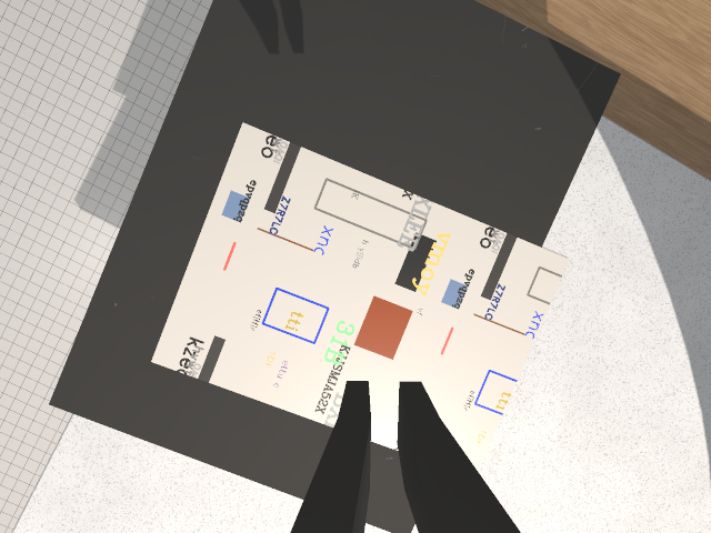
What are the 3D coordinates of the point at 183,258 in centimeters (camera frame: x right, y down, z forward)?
(-14.0, -0.7, 36.8)

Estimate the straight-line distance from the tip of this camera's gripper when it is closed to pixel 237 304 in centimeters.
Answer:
25.4

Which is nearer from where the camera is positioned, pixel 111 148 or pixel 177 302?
pixel 177 302

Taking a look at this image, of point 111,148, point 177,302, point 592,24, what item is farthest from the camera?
point 111,148

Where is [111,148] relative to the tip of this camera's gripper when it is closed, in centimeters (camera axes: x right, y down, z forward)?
(-52.5, -29.8, 81.3)

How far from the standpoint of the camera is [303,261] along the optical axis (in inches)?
14.75

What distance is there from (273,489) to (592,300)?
0.322m

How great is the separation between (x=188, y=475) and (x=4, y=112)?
0.946 metres

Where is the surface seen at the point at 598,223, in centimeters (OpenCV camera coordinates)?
(21.0, -3.7, 39.0)

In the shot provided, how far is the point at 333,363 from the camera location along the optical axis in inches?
15.09

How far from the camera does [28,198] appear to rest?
3.130 ft

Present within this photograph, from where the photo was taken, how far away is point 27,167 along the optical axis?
94.9 cm

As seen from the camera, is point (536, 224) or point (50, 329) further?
point (50, 329)

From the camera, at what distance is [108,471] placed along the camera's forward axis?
1.246 feet

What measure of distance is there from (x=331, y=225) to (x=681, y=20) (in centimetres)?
58.3

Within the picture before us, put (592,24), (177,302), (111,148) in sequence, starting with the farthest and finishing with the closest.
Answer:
1. (111,148)
2. (592,24)
3. (177,302)

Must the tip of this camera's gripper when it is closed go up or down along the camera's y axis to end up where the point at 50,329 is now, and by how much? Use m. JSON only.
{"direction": "down", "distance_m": 0.089}

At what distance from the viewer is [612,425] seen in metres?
0.406

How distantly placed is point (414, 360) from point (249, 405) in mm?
146

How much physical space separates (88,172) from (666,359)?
1.048 meters

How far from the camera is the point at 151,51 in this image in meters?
0.946

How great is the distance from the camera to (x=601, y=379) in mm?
402

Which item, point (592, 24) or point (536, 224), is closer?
point (536, 224)

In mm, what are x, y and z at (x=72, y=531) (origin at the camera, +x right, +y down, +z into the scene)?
(-239, 224, 382)

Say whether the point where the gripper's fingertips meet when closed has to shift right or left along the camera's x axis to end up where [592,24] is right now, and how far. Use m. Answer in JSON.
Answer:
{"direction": "right", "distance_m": 0.352}

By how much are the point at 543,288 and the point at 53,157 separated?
1006 mm

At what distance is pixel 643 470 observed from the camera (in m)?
0.412
